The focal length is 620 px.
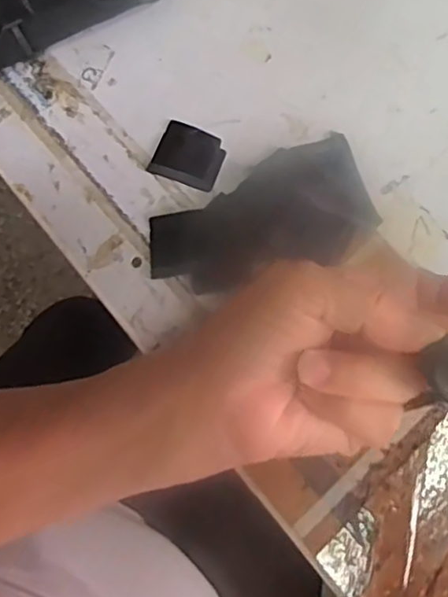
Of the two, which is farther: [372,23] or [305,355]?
[372,23]

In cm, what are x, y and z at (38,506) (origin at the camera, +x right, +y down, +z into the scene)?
(-7.9, 8.5, 29.6)

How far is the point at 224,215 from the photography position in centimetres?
47.4

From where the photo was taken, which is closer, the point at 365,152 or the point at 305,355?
the point at 305,355

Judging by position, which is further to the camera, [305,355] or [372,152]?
[372,152]

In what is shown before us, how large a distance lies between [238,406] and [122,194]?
0.280 m

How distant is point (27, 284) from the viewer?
4.250 ft

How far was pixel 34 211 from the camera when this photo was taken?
489 millimetres

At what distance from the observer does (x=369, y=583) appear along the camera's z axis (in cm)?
42.6

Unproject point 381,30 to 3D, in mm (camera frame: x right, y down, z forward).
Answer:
(137, -233, 503)

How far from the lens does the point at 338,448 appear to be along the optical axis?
0.260 metres

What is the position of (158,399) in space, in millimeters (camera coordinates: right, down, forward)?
(-25, 37, 260)

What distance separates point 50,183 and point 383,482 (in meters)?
0.322

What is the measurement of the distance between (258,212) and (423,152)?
14.5 cm

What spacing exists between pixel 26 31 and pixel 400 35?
31.6 centimetres

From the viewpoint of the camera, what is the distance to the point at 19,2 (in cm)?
47.1

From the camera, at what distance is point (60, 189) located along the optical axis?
0.489 meters

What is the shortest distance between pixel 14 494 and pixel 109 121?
304 millimetres

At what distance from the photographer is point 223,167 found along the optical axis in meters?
0.486

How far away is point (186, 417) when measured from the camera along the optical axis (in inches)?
10.01

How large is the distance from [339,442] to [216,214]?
0.830 ft
